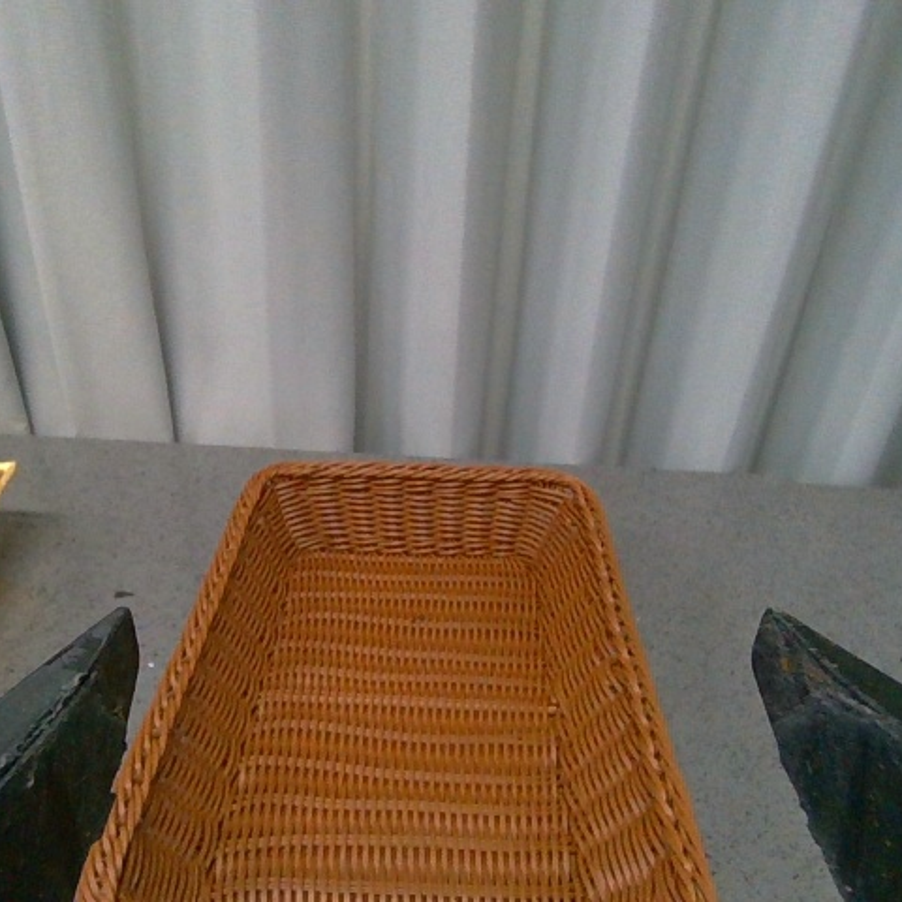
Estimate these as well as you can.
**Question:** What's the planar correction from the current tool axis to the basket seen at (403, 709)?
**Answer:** right 10 mm; down 265 mm

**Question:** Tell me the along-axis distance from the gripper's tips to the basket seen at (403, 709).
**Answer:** 221 mm

